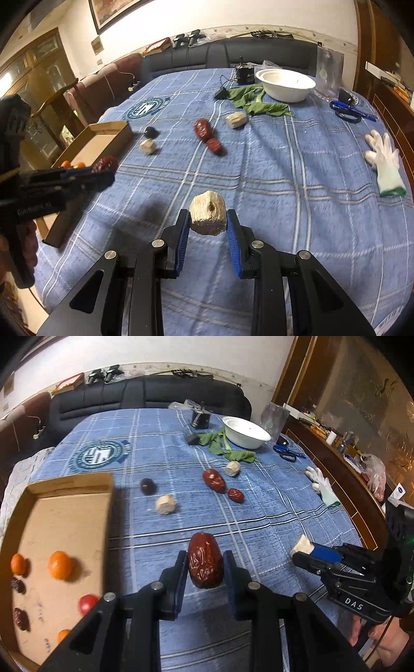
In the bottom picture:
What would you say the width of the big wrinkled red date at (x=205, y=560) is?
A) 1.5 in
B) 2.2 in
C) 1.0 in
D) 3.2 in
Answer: C
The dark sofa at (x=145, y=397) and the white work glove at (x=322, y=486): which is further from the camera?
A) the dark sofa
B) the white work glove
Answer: A
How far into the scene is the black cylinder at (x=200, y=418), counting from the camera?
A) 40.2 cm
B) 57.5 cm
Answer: A
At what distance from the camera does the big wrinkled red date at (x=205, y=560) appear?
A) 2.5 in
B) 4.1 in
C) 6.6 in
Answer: B
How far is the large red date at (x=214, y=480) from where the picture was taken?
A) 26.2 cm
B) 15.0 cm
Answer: A
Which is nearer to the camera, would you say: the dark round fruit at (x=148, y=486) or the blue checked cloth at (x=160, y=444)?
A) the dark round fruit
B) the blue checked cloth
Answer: A
